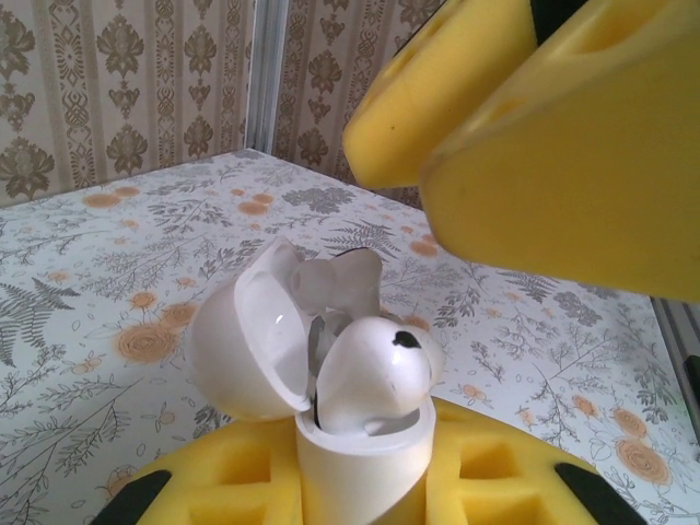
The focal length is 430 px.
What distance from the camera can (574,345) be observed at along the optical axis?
453 millimetres

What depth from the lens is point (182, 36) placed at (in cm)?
62.5

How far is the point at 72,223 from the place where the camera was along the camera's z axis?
45.8 cm

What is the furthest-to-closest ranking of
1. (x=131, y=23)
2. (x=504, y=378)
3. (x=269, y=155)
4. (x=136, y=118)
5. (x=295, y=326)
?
(x=269, y=155), (x=136, y=118), (x=131, y=23), (x=504, y=378), (x=295, y=326)

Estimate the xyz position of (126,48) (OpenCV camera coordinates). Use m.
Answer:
(-0.299, -0.282, 0.555)

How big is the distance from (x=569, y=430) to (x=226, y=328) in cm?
36.1

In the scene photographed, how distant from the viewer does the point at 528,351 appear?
1.399ft

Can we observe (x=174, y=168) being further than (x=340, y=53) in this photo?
No

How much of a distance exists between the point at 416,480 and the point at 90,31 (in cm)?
63.2

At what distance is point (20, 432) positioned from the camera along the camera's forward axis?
251mm

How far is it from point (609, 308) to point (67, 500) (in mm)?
577

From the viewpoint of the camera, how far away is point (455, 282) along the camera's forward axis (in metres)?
0.52

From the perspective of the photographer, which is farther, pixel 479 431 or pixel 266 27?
pixel 266 27

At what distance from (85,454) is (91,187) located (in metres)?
0.40

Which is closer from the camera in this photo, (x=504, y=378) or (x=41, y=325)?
(x=41, y=325)

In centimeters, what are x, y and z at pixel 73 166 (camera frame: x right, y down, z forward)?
(-36.5, -12.6, 55.1)

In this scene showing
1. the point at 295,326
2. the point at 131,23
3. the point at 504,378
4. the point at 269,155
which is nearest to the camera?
the point at 295,326

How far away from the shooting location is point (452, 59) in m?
0.10

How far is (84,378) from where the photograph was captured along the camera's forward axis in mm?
293

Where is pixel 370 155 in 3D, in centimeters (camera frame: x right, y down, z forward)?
(0.4, -2.6, 10.3)

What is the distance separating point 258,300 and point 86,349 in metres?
0.31

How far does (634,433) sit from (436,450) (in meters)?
0.38

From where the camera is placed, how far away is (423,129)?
10.3cm
